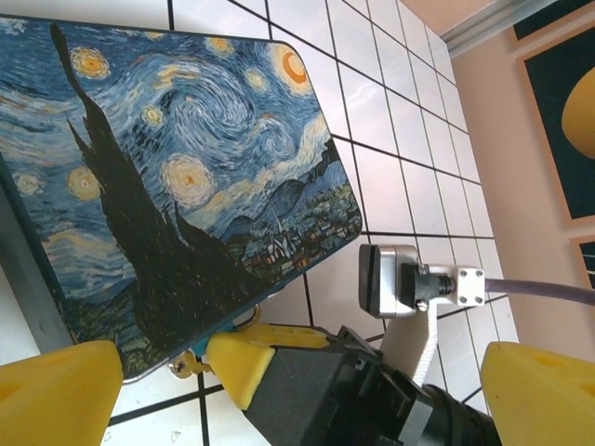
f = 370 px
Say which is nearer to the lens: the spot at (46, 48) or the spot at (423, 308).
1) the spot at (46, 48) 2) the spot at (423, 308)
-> 1)
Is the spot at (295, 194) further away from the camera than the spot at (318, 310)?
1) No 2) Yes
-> 1)
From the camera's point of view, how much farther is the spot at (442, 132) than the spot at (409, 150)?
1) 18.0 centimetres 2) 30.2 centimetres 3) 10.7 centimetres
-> 3)
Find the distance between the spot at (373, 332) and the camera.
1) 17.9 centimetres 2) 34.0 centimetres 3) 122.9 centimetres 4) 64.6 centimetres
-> 2)
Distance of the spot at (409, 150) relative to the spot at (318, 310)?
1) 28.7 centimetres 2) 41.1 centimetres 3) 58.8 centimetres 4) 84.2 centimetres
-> 1)
